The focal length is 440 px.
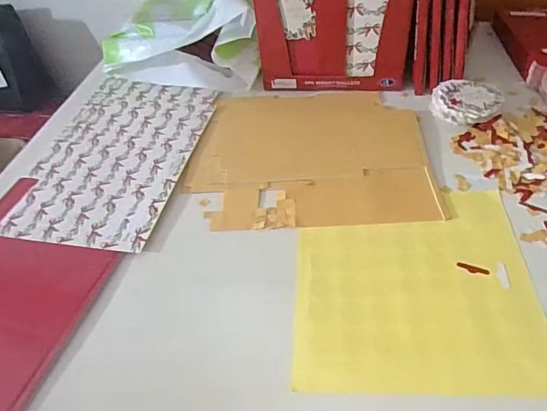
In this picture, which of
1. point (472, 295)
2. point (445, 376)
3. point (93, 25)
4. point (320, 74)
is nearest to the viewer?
point (445, 376)

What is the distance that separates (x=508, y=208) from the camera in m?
0.458

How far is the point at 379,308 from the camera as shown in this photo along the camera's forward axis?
394mm

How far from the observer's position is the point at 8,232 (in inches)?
19.43

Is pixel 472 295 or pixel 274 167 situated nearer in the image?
pixel 472 295

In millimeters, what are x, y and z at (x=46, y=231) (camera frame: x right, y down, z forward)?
(-248, 28, 494)

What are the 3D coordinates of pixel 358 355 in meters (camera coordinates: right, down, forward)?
(0.071, 0.125, 0.370)

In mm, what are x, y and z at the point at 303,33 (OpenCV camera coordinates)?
(40, -229, 579)

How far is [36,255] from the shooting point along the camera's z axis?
1.552 feet

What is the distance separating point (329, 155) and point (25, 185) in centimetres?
37.3

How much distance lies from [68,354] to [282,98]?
0.418 metres

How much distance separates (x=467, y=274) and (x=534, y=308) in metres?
0.061

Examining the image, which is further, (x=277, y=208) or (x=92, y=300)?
(x=277, y=208)

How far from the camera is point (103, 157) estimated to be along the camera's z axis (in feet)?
1.875

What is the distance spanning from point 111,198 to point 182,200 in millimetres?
83

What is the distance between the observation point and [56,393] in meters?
0.378

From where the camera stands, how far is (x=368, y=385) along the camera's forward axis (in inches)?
13.94

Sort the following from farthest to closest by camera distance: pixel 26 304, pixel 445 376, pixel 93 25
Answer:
pixel 93 25, pixel 26 304, pixel 445 376

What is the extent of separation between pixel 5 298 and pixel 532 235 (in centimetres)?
53.1

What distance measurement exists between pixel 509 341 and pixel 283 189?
0.269 meters

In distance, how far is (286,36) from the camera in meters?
0.586

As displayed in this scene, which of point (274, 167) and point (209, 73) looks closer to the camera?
point (274, 167)

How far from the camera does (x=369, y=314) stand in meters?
0.391
